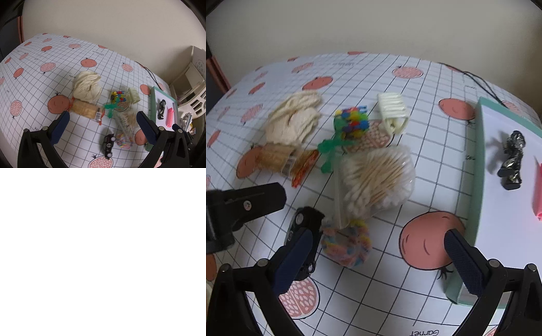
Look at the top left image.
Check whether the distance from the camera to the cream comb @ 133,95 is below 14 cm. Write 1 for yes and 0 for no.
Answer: 0
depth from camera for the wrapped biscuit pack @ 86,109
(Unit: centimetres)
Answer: 19.8 cm
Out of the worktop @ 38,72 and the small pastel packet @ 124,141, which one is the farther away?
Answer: the worktop
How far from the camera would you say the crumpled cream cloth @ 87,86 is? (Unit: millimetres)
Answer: 228 mm
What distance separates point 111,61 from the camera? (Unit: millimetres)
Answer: 390 mm
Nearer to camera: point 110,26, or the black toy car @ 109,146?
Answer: the black toy car @ 109,146
